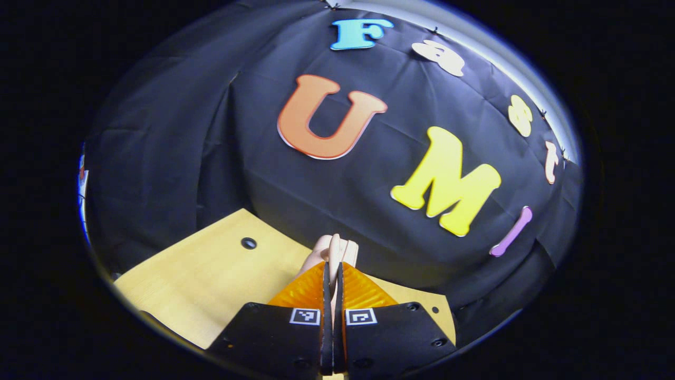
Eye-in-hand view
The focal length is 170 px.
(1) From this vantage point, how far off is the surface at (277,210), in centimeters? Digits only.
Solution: 53.6
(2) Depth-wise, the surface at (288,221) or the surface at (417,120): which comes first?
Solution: surface at (417,120)
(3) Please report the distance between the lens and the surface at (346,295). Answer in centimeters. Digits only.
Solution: 8.2
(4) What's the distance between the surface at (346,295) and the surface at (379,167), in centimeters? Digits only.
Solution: 41.2
